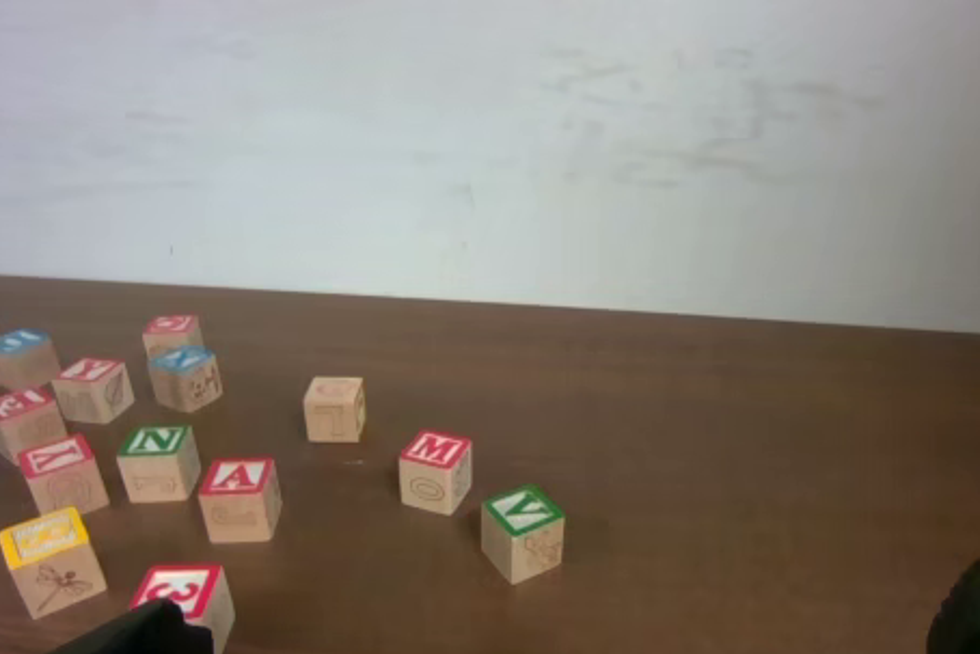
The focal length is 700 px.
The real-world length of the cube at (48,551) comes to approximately 4.1 cm.
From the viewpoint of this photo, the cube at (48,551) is 29.9 cm away.
